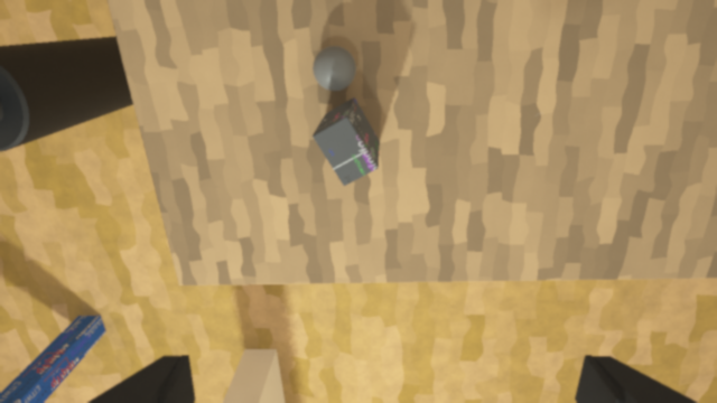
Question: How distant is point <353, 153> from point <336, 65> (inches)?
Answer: ~3 inches

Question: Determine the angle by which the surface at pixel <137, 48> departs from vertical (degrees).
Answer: ~90 degrees

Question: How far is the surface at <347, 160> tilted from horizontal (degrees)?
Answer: ~0 degrees

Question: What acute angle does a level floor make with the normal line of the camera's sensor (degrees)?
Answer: ~67 degrees

